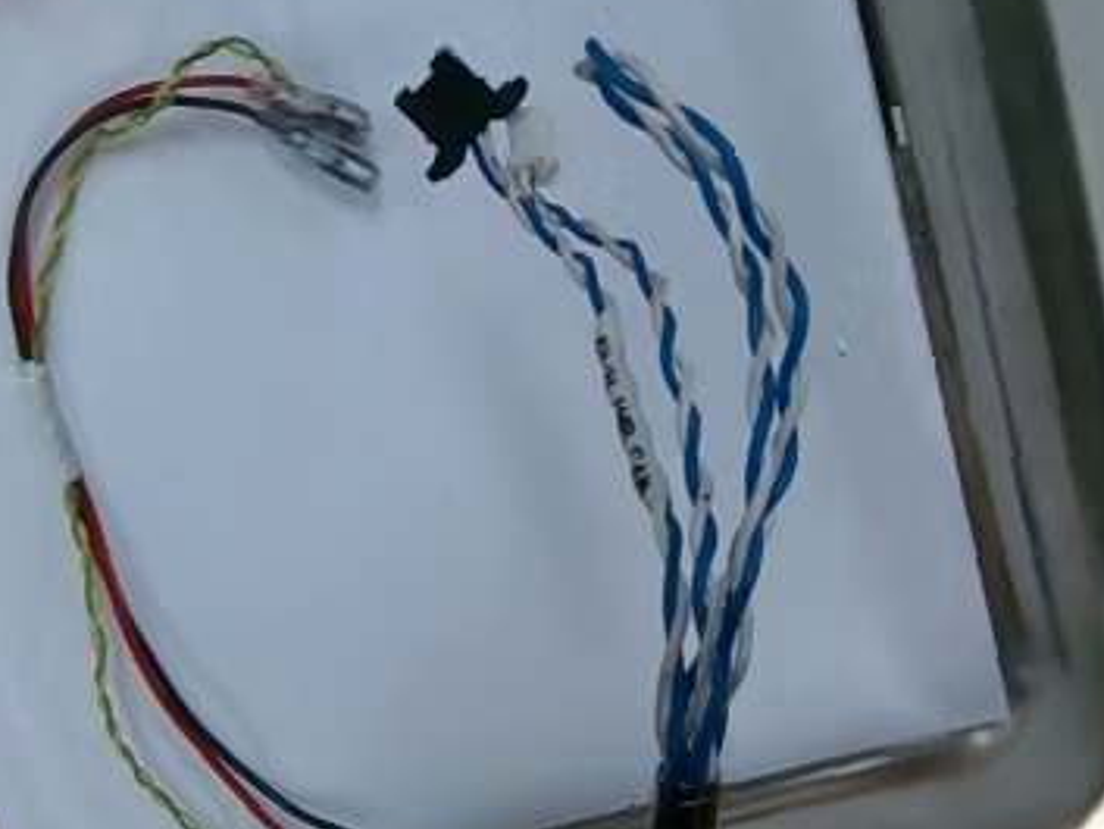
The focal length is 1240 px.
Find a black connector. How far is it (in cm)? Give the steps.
Location: (451, 104)
Edge pixels: (425, 78), (481, 133)
Size in pixels = sqrt((481 - 425)^2 + (133 - 78)^2) = 78 px
Actual size: about 1.4 cm
Distance from the camera = focal length * actual size / size in pixels = 1240 * 1.4 / 78 = 22.3 cm
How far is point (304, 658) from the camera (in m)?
0.25
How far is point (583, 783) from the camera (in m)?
0.26
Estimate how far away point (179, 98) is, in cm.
22.2
